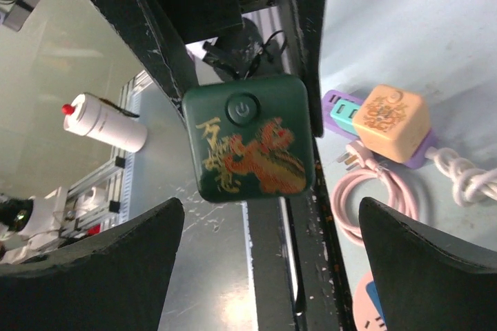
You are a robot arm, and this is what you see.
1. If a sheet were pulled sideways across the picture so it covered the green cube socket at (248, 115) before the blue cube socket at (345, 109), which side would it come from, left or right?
left
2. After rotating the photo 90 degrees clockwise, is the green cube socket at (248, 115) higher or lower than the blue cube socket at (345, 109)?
higher
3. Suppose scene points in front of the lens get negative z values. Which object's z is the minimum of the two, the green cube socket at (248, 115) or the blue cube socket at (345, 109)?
the blue cube socket
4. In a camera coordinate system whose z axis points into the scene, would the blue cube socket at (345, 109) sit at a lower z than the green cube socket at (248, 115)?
no
